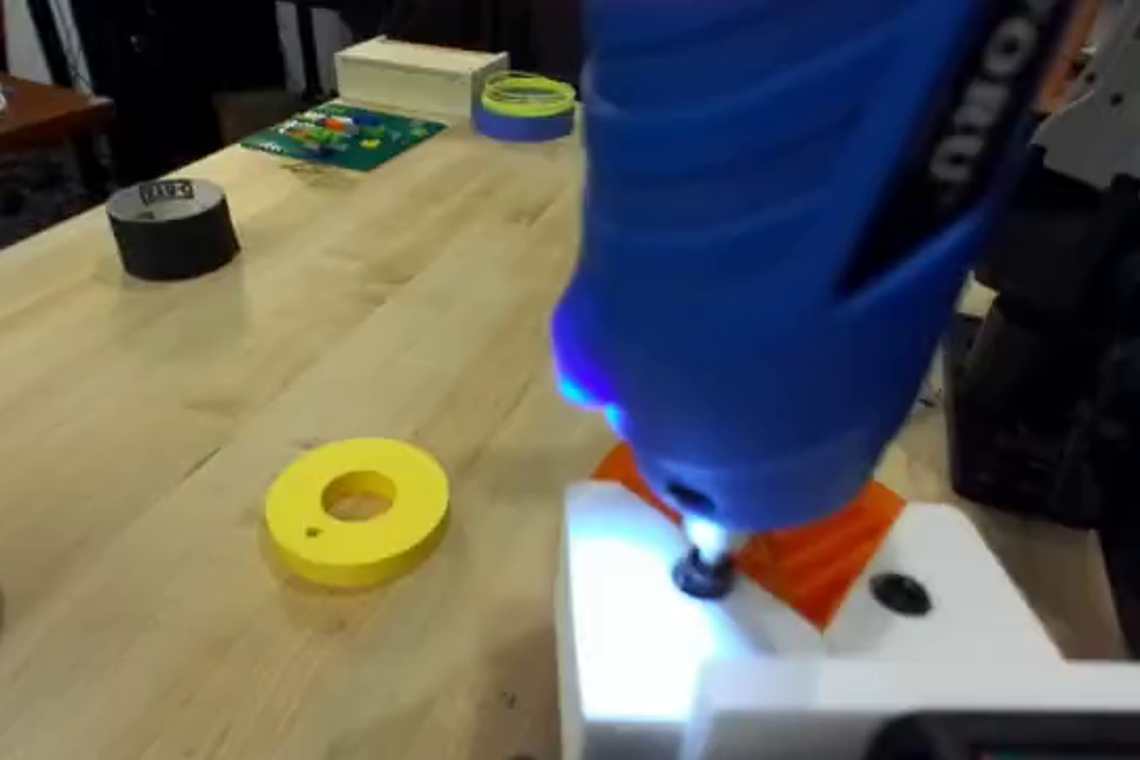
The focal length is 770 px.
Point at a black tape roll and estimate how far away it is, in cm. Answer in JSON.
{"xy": [174, 224], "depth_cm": 56.8}
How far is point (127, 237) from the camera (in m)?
0.572
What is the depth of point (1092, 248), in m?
0.348
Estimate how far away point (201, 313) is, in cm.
55.1
